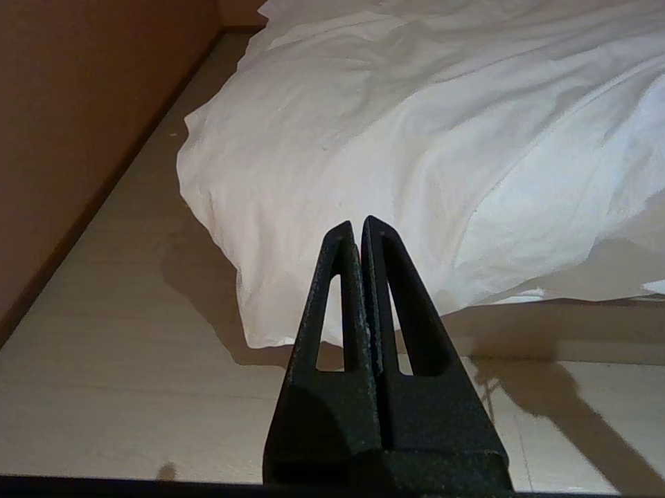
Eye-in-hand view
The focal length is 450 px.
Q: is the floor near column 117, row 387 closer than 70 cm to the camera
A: No
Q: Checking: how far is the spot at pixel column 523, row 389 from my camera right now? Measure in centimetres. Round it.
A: 97 cm
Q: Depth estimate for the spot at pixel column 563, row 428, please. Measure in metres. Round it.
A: 0.91 m
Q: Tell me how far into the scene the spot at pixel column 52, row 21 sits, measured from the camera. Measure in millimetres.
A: 1230 mm
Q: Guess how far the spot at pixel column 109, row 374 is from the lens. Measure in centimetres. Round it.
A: 101 cm
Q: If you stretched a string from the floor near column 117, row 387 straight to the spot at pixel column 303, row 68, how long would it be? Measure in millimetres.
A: 787 mm
